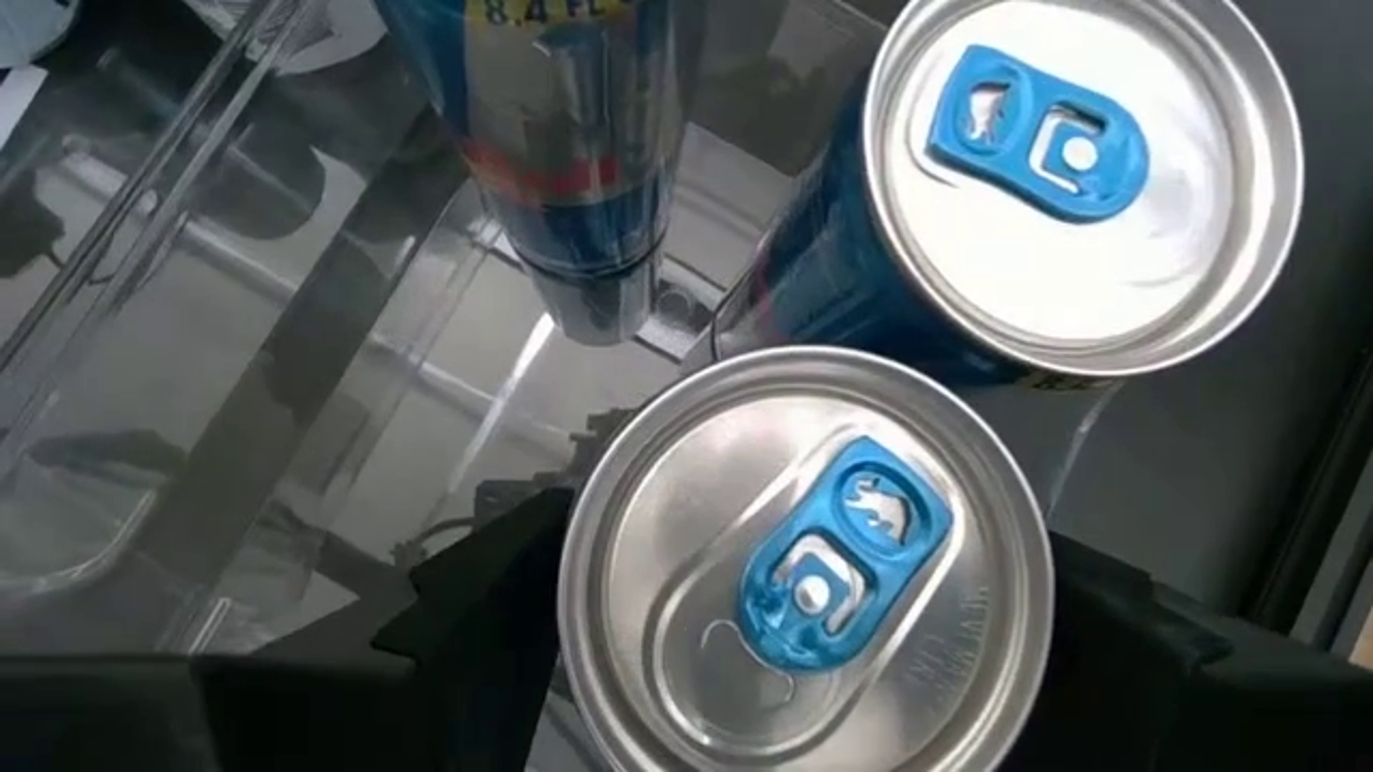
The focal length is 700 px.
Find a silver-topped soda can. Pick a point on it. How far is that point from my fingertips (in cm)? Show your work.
Where the fingertips would meet: pixel (753, 508), depth ≈ 10.9 cm
Silver-topped soda can: pixel (807, 577), depth ≈ 7.2 cm
Ahead = object depth - fingertip depth = 7.2 - 10.9 = -3.7 cm
Right of the fingertips ≈ 0.2 cm
Down from the fingertips ≈ 0.1 cm
Distance = sqrt(ahead^2 + right^2 + down^2) = sqrt((-3.7)^2 + 0.2^2 + 0.1^2) = 3.7 cm
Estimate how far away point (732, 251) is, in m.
0.219
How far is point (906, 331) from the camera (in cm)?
8.6
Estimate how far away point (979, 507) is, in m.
0.076
